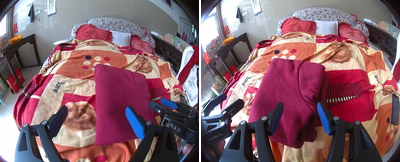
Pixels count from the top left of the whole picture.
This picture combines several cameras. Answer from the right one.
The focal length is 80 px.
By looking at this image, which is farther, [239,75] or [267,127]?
[239,75]

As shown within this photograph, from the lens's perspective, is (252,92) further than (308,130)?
Yes

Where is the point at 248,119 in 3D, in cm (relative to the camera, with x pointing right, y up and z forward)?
(-17.0, -11.6, 18.5)

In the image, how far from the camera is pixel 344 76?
25.5 cm

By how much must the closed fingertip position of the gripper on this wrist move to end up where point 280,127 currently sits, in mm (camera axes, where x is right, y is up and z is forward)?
(-40, -51, 3)

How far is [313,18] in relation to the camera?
2.291 feet

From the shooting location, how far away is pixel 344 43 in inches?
13.99

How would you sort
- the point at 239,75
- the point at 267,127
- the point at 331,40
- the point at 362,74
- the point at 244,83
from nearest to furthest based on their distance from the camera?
the point at 267,127 → the point at 362,74 → the point at 244,83 → the point at 239,75 → the point at 331,40

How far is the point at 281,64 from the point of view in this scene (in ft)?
0.791

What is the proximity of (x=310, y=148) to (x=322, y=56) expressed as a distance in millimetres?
345

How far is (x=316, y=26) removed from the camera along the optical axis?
664mm

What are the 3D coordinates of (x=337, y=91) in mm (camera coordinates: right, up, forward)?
(116, -24, 225)

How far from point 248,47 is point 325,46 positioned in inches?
73.41

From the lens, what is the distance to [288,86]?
0.625 feet

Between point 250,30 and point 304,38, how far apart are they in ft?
5.139

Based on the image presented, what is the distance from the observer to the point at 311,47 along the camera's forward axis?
355mm

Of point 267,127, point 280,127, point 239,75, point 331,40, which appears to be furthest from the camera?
point 331,40

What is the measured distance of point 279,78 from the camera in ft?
0.679

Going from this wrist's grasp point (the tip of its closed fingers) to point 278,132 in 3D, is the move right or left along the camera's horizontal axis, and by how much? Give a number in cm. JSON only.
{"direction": "left", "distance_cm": 4.5}

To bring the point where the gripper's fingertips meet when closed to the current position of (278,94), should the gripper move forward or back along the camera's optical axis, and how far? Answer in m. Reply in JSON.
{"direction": "forward", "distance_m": 0.051}

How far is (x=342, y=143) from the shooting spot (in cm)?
4.0

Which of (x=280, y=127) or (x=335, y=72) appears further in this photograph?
(x=335, y=72)

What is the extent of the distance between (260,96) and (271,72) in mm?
86

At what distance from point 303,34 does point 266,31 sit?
114.2 cm

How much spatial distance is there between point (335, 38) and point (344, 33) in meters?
0.462

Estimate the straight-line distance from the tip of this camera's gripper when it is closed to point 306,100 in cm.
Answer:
3.5

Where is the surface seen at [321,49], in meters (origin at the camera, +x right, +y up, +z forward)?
(0.096, 0.157, 0.325)
